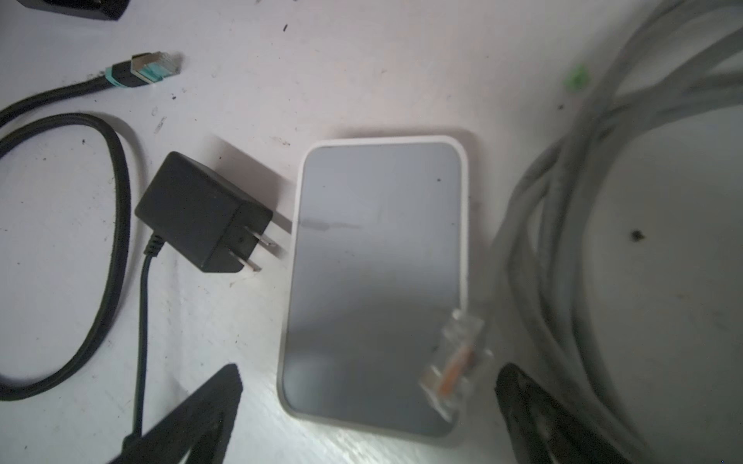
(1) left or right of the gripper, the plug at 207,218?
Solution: Left, no doubt.
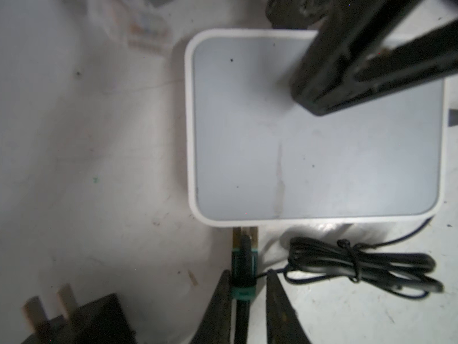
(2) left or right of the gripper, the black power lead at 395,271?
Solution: Right, no doubt.
